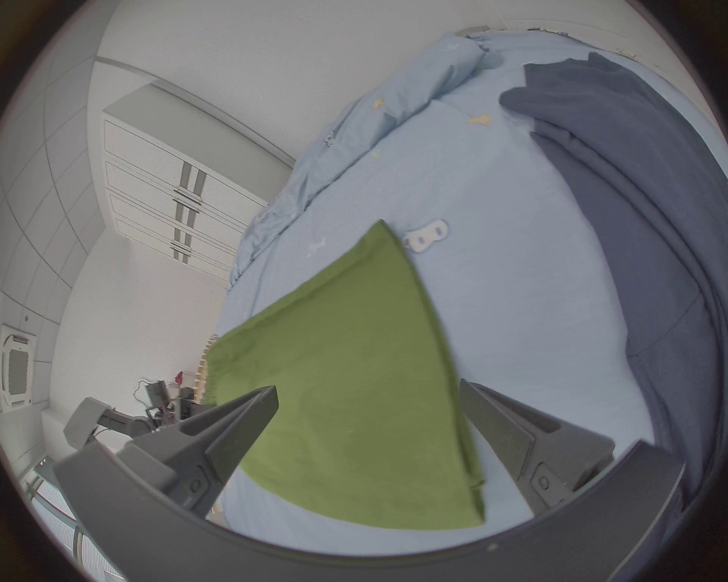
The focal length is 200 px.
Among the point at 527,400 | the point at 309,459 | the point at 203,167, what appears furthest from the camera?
the point at 203,167

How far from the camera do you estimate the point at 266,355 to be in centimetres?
28.9

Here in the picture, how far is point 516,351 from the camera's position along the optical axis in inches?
3.93

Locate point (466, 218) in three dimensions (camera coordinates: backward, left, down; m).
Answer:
(-0.160, -0.095, -0.067)

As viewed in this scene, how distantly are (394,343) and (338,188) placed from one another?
391 millimetres

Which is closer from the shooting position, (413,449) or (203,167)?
(413,449)

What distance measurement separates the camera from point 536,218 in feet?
0.375

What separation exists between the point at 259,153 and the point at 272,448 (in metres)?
1.757

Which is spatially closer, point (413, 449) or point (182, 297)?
point (413, 449)

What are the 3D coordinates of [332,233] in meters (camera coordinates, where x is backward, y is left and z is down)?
(-0.338, 0.054, -0.105)

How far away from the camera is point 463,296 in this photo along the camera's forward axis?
140 millimetres

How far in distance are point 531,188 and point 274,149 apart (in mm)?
1753

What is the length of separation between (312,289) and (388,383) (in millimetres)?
162

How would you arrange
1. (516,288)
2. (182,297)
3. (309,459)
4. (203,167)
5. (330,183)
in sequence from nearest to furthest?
(516,288), (309,459), (330,183), (203,167), (182,297)

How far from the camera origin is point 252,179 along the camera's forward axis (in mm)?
1121

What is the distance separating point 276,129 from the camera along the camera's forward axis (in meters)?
1.125

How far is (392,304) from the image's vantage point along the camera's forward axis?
176 mm

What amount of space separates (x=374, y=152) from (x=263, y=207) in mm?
1156

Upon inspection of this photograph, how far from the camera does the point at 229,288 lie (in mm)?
1156

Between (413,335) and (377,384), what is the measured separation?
49 millimetres

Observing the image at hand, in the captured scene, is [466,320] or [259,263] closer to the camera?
[466,320]

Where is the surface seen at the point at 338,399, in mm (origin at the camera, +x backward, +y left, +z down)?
(-163, 22, 96)

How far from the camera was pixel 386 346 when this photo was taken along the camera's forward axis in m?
0.161
